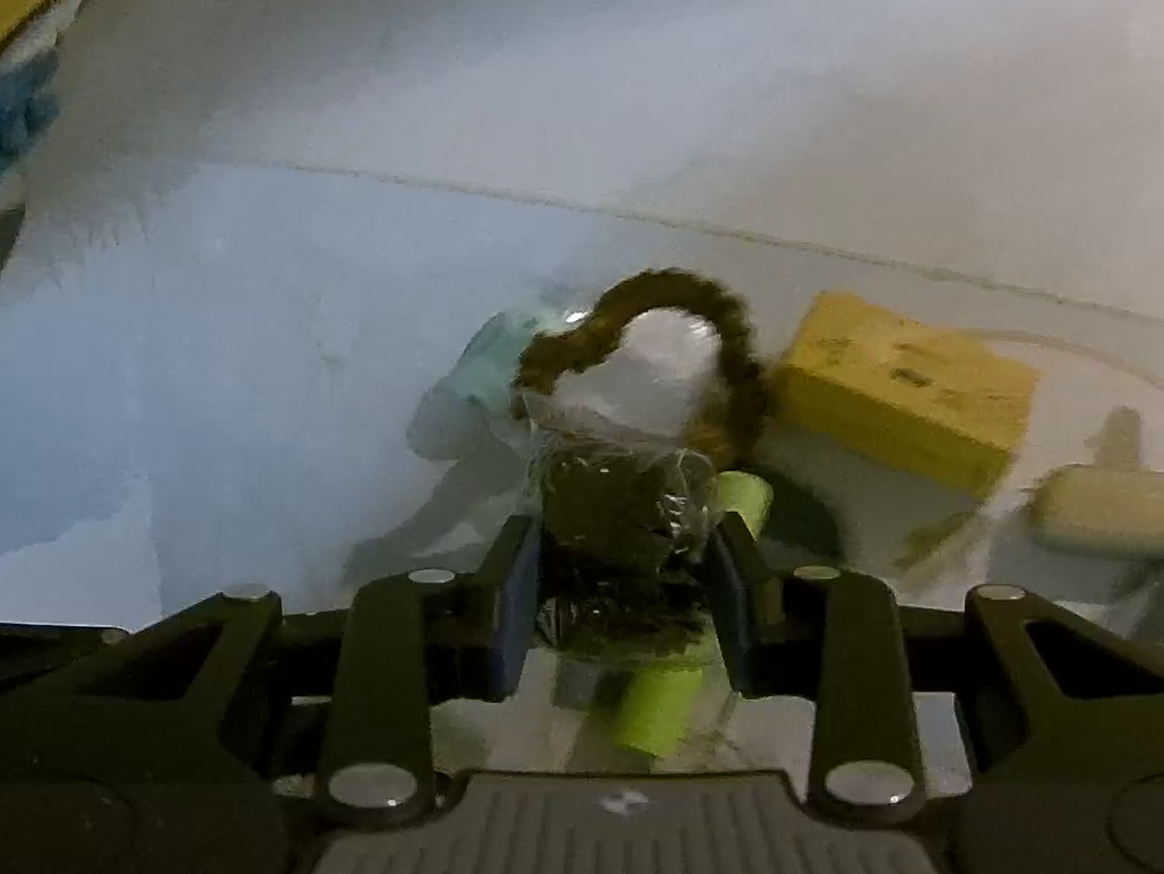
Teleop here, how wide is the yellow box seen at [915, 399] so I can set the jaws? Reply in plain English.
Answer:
A gripper closing on the yellow box seen at [915, 399] needs an opening of about 0.041 m.
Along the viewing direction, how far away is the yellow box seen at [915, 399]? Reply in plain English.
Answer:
The yellow box seen at [915, 399] sits 0.220 m from the camera.
